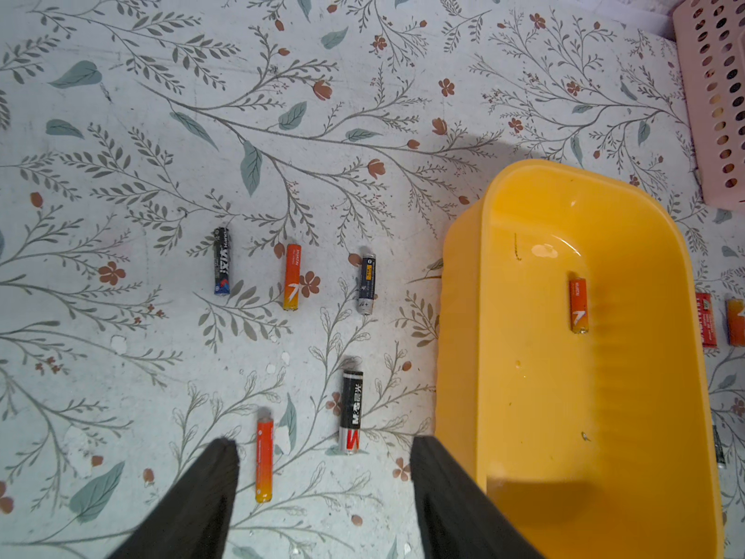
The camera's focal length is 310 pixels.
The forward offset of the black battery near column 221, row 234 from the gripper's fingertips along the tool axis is 0.14 m.
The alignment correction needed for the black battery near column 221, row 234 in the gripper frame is 0.07 m to the left and 0.02 m up.
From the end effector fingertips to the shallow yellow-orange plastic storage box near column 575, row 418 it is 0.24 m.
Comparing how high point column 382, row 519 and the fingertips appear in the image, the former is lower.
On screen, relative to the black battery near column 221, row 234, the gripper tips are lower.
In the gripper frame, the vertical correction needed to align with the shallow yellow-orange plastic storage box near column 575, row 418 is 0.11 m down.
